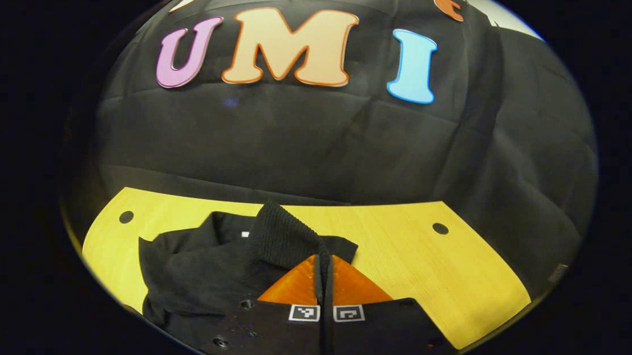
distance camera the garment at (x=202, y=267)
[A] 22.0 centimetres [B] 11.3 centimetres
[A] 22.0 centimetres

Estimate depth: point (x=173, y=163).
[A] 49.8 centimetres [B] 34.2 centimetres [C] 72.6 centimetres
[A] 49.8 centimetres

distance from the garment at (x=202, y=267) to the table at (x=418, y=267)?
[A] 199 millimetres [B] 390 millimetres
[B] 390 millimetres

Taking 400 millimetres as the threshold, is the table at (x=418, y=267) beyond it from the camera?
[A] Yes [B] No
[B] No

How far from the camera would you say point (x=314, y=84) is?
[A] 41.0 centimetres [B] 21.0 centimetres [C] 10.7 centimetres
[A] 41.0 centimetres

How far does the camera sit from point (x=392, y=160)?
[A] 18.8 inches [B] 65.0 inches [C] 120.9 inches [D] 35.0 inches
[A] 18.8 inches

